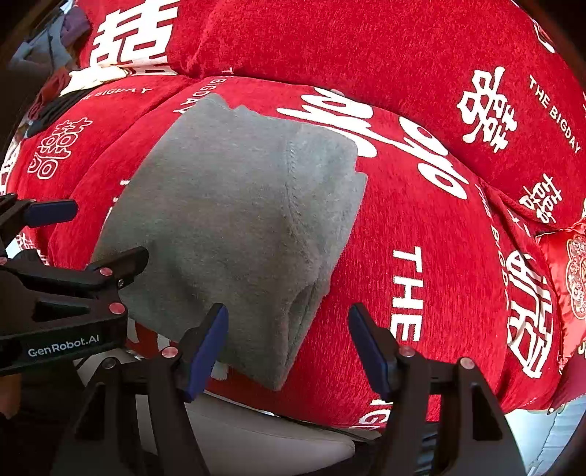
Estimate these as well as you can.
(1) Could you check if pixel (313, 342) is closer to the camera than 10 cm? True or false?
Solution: False
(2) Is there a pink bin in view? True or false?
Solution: False
